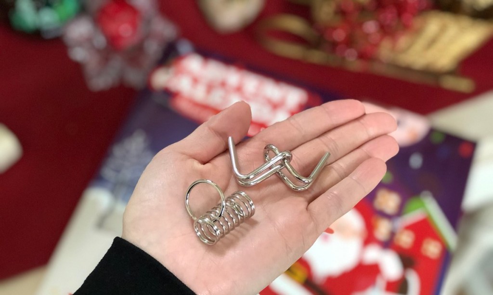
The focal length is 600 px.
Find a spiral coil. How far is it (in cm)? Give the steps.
Pixel: (221, 214)
Opposite edges: (194, 228), (251, 198)
Apparent size = sqrt((251 - 194)**2 + (228 - 198)**2) = 64 px
Physical size ~ 3.9 cm
Depth = focal length * physical size / apparent size = 600 * 3.9 / 64 = 36.6 cm
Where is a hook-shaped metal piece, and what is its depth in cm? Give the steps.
Pixel: (274, 168)
Opposite edges: (231, 163), (319, 173)
Apparent size = sqrt((319 - 231)**2 + (173 - 163)**2) = 89 px
Physical size ~ 5.7 cm
Depth = focal length * physical size / apparent size = 600 * 5.7 / 89 = 38.4 cm
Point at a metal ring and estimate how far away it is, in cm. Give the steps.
Pixel: (217, 189)
Opposite edges: (185, 197), (224, 197)
Apparent size = 224 - 185 = 39 px
Physical size ~ 2.5 cm
Depth = focal length * physical size / apparent size = 600 * 2.5 / 39 = 38.5 cm
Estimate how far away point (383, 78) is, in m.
0.557
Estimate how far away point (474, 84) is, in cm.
55.8
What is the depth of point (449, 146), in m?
0.502
